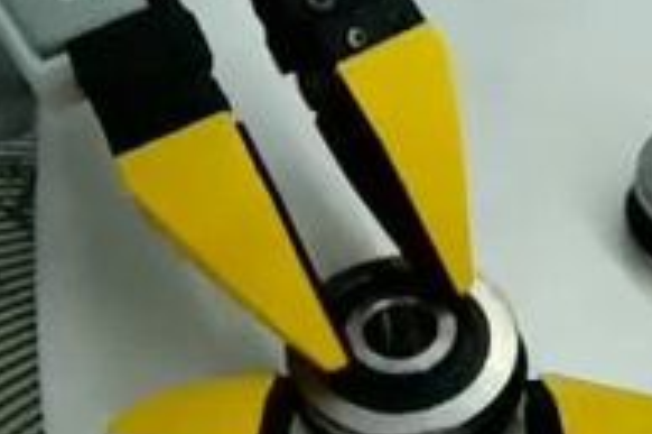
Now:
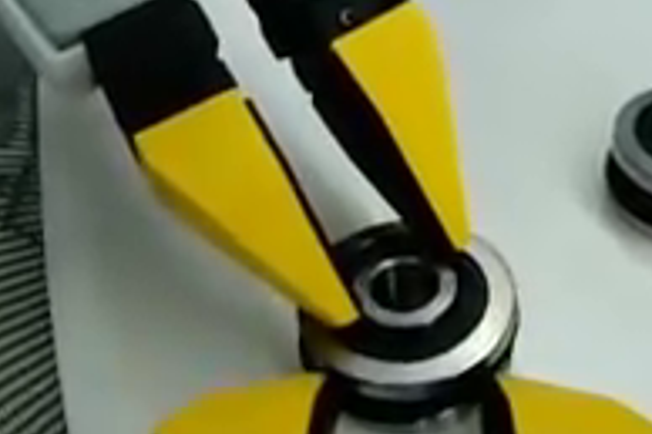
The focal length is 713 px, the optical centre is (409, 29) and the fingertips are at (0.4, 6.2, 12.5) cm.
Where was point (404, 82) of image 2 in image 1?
[413, 110]
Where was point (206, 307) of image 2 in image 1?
[198, 324]
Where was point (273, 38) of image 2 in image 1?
[279, 51]
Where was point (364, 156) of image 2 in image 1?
[366, 184]
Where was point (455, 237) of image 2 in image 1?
[458, 278]
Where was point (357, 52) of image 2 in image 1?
[364, 75]
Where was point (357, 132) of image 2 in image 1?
[360, 159]
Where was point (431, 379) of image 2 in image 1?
[425, 431]
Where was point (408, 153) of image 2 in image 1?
[412, 187]
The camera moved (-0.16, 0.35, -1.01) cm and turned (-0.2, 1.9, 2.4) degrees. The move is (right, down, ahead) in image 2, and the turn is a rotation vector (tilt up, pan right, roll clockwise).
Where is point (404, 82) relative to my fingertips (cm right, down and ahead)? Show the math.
Match in image 1: (413, 110)
Lens distortion: small
Without the rotation = (413, 110) rotated by (0.2, -1.9, -2.4) degrees = (393, 108)
Shift in y = 108 - 82 = 26 px
Pixels from centre = 108 - 29 = 79 px
Depth = (focal length × move down - pixels from centre × move ahead) / shift = (713 × 0.35 - 79 × (-1.01)) / 26 = (249.55 - (-79.79)) / 26 = 329.34 / 26 = 12.7 cm
Right of the camera = (x - centre x) × depth / focal length = (404 - 409) × 12.7 / 713 = -0.1 cm
Down from the camera = (y - centre y) × depth / focal length = (82 - 29) × 12.7 / 713 = 0.9 cm
Offset = (right, down, depth) - fingertips = (-0.1, 0.9, 12.7) - (0.4, 6.2, 12.5) = (-0.5, -5.3, 0.2) cm
Between the fingers? no
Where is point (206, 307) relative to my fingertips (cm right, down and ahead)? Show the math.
Match in image 1: (198, 324)
Lens distortion: too large to triangulate
Estimated depth ≈ 14.8 cm
Right of the camera ≈ -4.6 cm
Down from the camera ≈ 6.3 cm
Offset = (right, down, depth) - fingertips = (-4.6, 6.3, 14.8) - (0.4, 6.2, 12.5) = (-5.0, 0.1, 2.3) cm
Between the fingers? no
